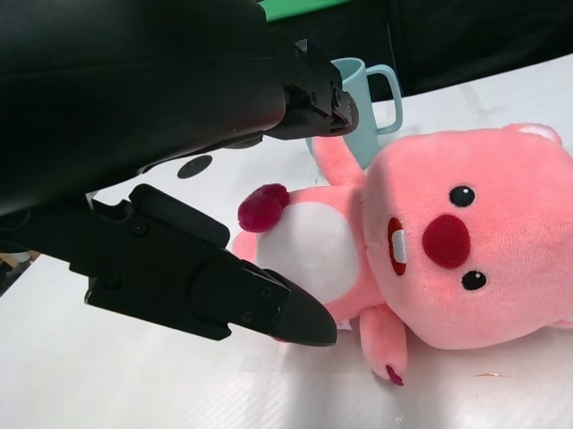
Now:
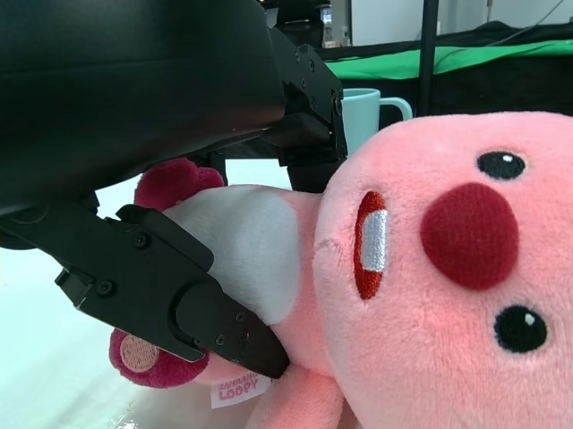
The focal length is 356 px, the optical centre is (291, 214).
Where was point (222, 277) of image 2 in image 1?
[330, 280]
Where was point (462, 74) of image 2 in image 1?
out of view
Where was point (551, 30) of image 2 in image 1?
out of view
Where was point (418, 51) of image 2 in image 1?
out of view
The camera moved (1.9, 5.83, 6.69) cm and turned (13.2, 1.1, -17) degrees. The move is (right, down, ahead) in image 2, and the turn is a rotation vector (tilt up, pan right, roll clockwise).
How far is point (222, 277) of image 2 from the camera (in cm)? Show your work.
In image 1: (330, 280)
Lens distortion: small
With the camera's turn undone = (330, 280) rotated by (-13.2, -1.1, 17) degrees = (291, 377)
Shift in y = 377 - 277 = 100 px
Pixels from centre = 377 - 214 = 163 px
Depth = (focal length · move down - pixels from centre · move ahead) / shift = (356 · 5.83 - 163 · 6.69) / 100 = (2075.48 - 1090.47) / 100 = 985.01 / 100 = 9.9 cm
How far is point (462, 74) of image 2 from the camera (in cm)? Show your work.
In image 1: out of view, so can't triangulate
Estimated depth ≈ 63.6 cm
